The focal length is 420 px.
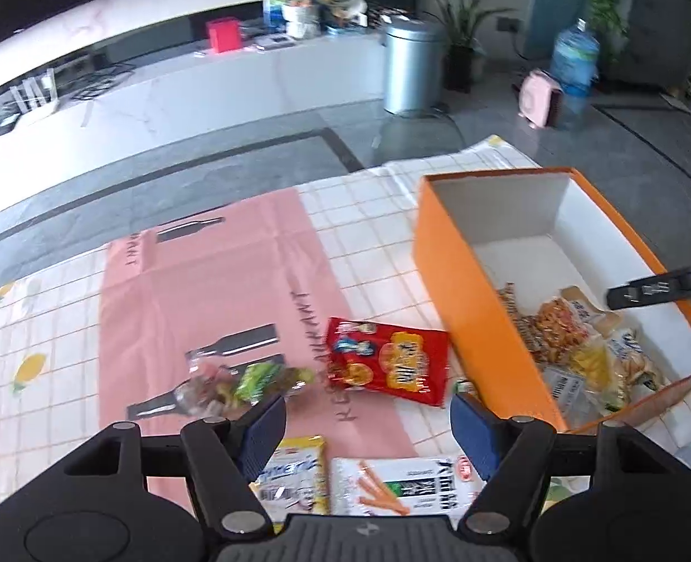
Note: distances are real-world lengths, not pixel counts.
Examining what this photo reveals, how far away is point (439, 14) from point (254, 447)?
223.7 cm

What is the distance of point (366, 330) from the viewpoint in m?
0.400

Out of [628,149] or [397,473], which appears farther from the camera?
[628,149]

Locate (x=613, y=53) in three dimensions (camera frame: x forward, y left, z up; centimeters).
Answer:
(193.7, -166.8, 148.2)

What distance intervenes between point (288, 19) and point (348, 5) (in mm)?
277

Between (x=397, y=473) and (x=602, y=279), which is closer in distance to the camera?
(x=397, y=473)

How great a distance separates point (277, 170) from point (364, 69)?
696 mm

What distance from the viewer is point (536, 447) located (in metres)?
0.081

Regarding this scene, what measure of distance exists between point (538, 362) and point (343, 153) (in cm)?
123.2

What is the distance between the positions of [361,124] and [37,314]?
1444mm

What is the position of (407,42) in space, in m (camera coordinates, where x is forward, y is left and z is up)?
(1.443, -0.231, 0.951)

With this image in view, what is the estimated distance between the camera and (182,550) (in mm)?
49

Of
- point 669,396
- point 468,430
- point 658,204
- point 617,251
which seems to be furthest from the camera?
point 658,204

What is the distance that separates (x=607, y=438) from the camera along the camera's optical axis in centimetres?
7.7

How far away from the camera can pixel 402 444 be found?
345 millimetres

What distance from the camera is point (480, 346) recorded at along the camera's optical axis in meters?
0.351

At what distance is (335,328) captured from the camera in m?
0.412

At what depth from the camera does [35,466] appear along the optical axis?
0.313 meters

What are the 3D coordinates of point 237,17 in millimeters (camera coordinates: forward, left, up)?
(1554, 496, 1185)

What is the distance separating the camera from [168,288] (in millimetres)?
473

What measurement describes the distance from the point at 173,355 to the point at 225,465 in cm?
37.1

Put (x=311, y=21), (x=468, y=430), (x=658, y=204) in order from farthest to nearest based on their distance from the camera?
(x=311, y=21), (x=658, y=204), (x=468, y=430)

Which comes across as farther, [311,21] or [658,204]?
[311,21]
